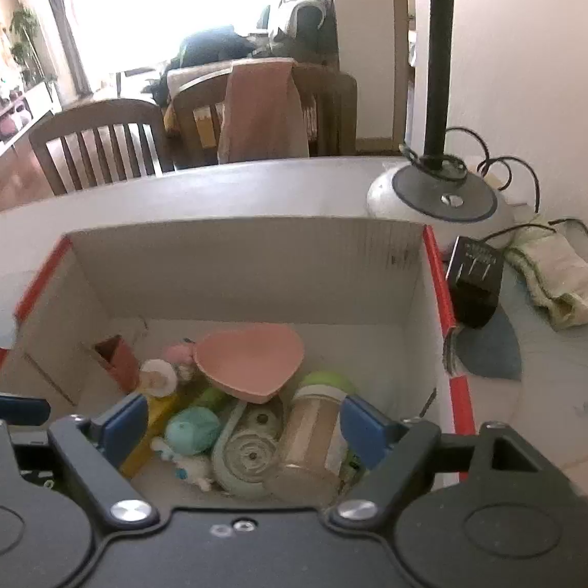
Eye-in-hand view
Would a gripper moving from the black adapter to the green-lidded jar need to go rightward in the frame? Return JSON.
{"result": "no"}
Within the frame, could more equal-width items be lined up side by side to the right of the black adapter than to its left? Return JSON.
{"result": "no"}
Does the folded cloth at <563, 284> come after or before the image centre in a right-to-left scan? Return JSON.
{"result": "before"}
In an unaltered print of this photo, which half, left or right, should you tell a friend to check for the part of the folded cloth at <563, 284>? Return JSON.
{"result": "right"}
